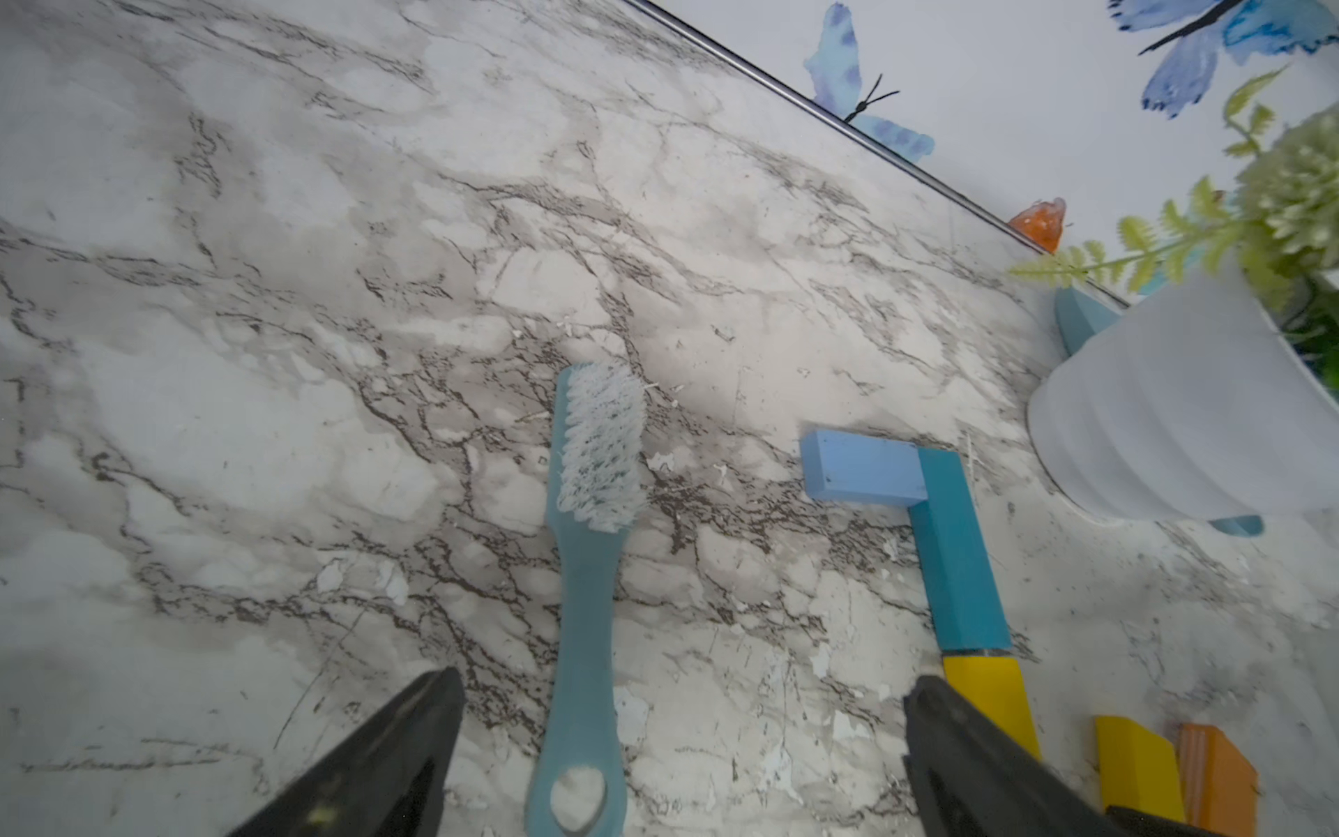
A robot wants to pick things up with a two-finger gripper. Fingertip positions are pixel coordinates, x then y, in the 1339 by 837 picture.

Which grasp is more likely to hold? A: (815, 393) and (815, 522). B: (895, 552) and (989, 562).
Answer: B

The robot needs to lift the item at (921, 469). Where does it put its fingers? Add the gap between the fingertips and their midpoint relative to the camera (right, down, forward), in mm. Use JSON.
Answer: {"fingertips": [[888, 420], [897, 546]], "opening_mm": 66, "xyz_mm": [112, 26, 243]}

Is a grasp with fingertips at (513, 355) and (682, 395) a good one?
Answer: No

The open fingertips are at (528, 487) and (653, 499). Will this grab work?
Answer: Yes

